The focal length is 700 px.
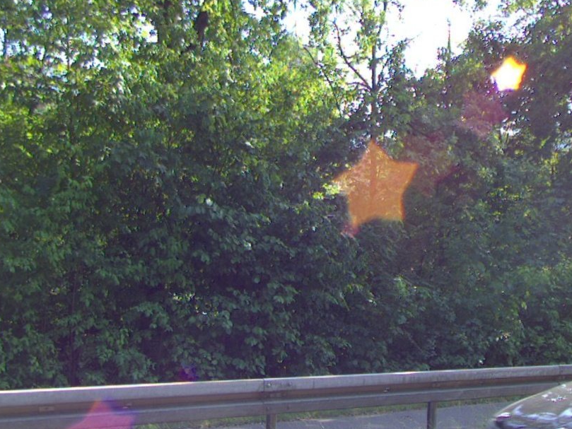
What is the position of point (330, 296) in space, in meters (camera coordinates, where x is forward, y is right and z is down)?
(11.33, 0.72, 1.29)

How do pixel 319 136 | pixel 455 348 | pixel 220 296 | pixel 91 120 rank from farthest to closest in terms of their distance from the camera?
pixel 455 348, pixel 319 136, pixel 220 296, pixel 91 120

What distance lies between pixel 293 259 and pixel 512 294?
15.2ft

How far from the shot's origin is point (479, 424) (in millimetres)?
7844

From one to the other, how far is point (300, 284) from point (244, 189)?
226cm

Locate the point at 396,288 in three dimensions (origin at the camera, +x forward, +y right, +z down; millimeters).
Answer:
(11395, 1797, 1160)

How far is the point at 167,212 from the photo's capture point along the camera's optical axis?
1138 cm

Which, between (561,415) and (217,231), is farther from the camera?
(217,231)

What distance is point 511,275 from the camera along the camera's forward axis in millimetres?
14990

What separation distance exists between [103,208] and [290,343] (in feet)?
11.9

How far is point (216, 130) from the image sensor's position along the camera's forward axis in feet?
31.1

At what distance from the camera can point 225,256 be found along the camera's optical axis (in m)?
9.48

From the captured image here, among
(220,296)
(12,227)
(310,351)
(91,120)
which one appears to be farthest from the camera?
(310,351)

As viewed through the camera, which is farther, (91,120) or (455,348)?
(455,348)

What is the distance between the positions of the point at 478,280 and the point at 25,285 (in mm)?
9554

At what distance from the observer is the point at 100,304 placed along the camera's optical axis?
8.88 metres

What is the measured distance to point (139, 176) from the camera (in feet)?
32.8

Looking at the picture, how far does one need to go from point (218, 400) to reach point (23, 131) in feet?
18.6

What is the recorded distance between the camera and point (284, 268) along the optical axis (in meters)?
10.4

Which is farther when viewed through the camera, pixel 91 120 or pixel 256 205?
pixel 256 205

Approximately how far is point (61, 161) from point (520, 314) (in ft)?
29.4

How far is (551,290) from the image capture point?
1411 cm

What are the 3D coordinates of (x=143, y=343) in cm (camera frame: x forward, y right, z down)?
(909, -189, 163)
